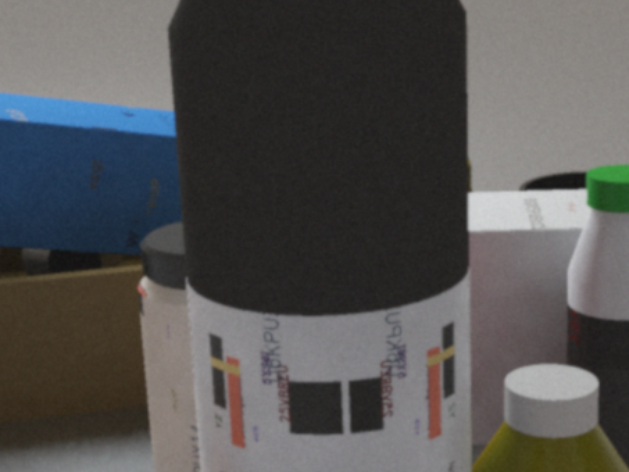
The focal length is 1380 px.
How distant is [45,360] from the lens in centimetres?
70.1

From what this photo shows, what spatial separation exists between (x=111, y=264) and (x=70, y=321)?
0.395 ft

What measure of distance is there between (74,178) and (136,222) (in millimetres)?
45

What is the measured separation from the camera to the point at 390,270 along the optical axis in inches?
15.29

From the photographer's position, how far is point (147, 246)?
1.819 ft

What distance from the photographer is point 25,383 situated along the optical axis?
0.703 meters

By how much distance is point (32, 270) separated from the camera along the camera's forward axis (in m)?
0.810

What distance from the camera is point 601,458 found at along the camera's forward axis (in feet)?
1.461

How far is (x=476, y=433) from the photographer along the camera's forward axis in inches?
25.81

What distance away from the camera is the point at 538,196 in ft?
2.222

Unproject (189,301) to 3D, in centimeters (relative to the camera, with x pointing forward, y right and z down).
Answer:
(42.2, -3.8, 2.0)

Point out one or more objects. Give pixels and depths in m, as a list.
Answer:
- box (6, 170): 0.721 m
- bottle (625, 318): 0.574 m

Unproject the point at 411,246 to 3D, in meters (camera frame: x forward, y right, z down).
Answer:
(0.390, 0.027, 0.003)

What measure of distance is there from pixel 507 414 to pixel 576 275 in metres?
0.147
